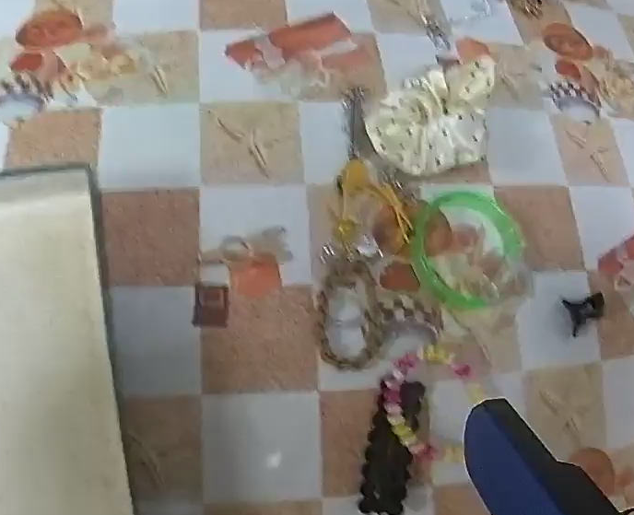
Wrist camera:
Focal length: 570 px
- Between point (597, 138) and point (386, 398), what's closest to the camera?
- Point (386, 398).
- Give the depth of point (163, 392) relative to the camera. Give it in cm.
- 30.5 cm.
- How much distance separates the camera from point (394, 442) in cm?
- 30.9 cm.
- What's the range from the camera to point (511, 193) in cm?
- 38.2 cm.
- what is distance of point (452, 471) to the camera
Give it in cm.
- 31.7 cm.
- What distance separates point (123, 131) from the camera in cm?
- 35.1 cm.
